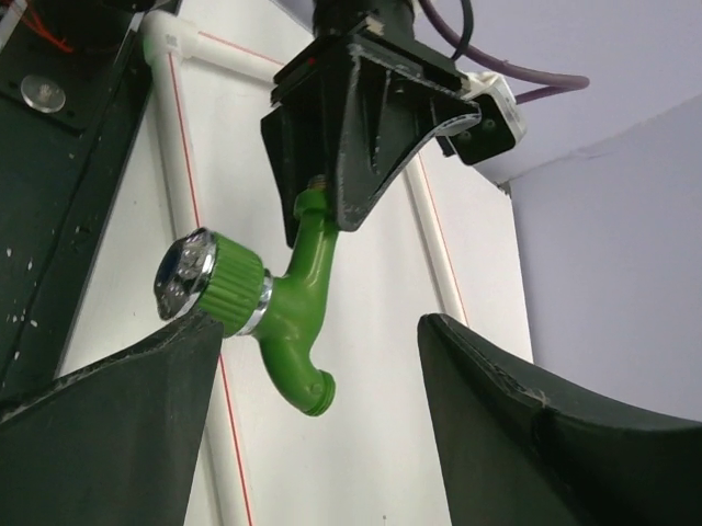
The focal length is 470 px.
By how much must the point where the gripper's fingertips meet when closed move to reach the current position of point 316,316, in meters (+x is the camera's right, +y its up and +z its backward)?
(-0.004, -0.005, -0.048)

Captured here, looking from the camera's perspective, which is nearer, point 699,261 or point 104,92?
point 104,92

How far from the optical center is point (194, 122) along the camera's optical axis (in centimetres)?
44.6

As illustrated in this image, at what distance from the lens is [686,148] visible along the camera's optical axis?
30.38 inches

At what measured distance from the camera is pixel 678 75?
0.750 meters

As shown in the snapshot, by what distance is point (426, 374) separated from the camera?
142 millimetres

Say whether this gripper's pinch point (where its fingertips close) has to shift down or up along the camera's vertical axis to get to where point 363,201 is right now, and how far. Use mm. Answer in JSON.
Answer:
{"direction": "up", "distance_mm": 45}

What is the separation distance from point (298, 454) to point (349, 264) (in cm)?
21.3

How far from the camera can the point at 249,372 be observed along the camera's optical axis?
1.334 feet

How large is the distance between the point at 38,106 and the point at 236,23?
27.0cm

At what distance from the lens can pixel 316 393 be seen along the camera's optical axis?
194 millimetres

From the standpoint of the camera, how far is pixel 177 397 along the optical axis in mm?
105

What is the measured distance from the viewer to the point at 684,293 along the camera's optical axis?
27.63 inches

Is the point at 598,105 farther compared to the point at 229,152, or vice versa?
the point at 598,105

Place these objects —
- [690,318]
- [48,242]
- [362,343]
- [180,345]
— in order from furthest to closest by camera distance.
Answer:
[690,318], [362,343], [48,242], [180,345]

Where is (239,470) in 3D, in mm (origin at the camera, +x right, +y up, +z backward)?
(-84, -157, -353)

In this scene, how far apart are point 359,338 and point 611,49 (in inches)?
22.94

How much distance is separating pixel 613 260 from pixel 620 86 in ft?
0.918

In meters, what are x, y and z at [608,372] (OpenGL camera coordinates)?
(0.391, -0.166, -0.737)

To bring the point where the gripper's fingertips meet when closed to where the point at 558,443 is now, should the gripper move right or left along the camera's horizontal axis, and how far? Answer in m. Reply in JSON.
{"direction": "right", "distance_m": 0.038}

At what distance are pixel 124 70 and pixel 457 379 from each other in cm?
42.7

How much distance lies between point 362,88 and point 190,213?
223mm

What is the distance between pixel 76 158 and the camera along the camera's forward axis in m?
0.356

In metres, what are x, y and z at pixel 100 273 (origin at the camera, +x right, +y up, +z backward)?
(-0.188, -0.008, -0.344)

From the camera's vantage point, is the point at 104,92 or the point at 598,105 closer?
the point at 104,92

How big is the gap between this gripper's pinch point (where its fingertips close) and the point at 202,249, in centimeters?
5.4

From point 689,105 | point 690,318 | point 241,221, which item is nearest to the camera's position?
point 241,221
